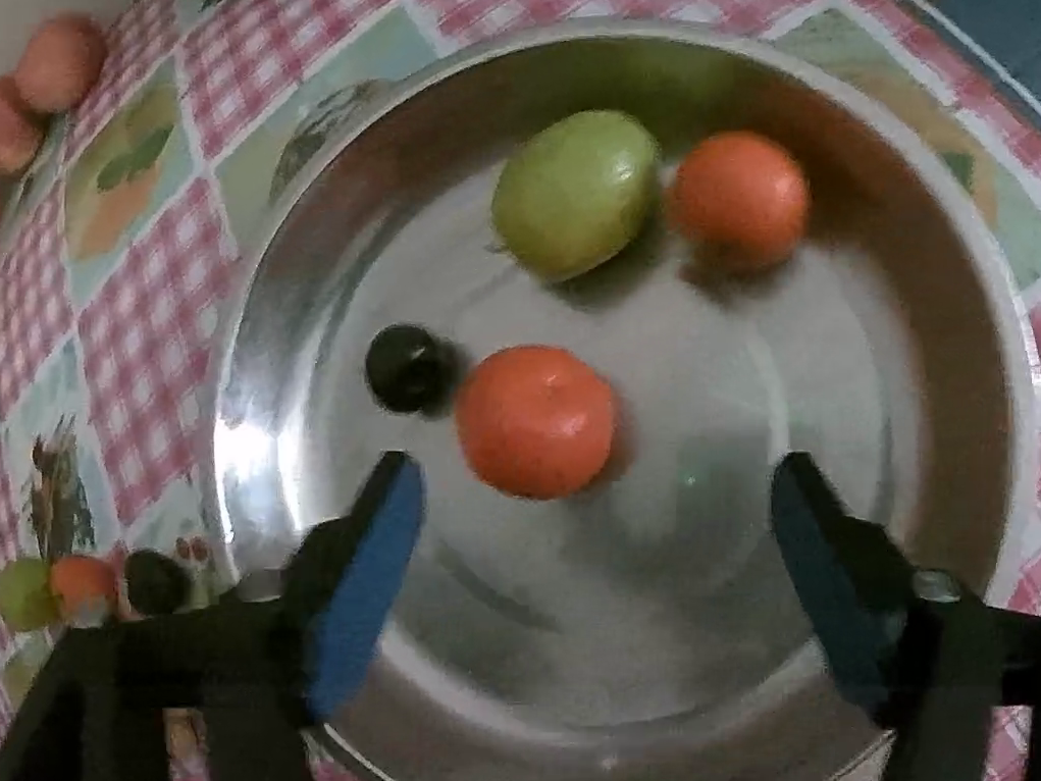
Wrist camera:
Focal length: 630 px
Is the green fruit at (574,192) too big across to fit between gripper fingers set to 3 cm? Yep.
When the green fruit at (574,192) is moved to the steel plate at (596,679), is the motion up or down in the image? Down.
